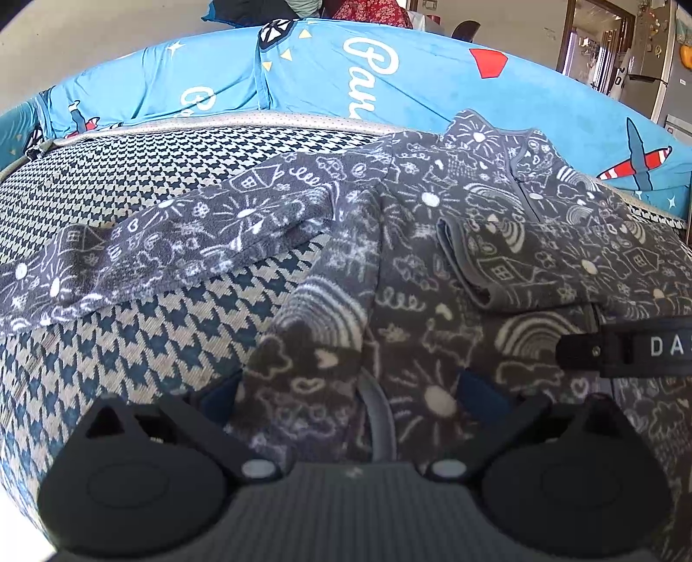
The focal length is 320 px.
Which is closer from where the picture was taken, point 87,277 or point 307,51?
point 87,277

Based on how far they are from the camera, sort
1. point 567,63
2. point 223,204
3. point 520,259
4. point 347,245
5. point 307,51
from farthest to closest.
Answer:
point 567,63, point 307,51, point 223,204, point 520,259, point 347,245

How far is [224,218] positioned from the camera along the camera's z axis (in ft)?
0.790

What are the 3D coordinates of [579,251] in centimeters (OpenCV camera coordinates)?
(19.8, -4.1, 23.0)

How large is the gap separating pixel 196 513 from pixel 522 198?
348 mm

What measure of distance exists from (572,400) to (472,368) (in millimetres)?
59

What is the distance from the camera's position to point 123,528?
3.4 cm

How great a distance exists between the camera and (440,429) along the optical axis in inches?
4.78

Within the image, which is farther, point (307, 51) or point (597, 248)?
point (307, 51)

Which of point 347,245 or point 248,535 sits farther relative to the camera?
point 347,245

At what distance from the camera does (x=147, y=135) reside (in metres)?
0.422

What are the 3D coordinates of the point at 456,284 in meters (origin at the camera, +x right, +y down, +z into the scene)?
(0.067, -0.009, 0.201)

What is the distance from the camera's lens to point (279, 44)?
372mm

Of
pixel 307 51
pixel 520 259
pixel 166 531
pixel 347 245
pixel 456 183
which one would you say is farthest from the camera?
pixel 307 51

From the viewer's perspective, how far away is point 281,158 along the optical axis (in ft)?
0.929

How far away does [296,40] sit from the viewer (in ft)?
1.206

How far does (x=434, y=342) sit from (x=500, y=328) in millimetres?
42

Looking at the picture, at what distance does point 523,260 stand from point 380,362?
0.144m

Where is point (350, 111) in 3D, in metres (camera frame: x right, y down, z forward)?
(-0.004, -0.273, 0.415)

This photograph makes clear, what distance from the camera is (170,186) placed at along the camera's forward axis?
0.949 ft

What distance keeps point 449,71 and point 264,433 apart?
0.483 metres

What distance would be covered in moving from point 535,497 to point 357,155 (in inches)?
11.44

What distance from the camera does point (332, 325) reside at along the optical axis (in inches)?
6.24
